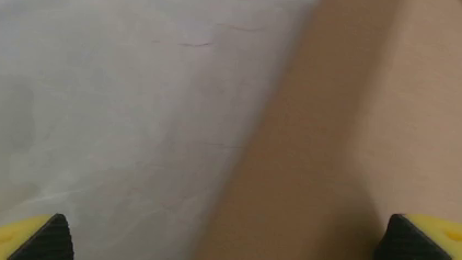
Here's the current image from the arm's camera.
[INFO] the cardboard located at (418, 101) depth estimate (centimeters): 11.1
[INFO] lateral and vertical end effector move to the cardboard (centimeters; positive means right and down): [5.0, -1.7]
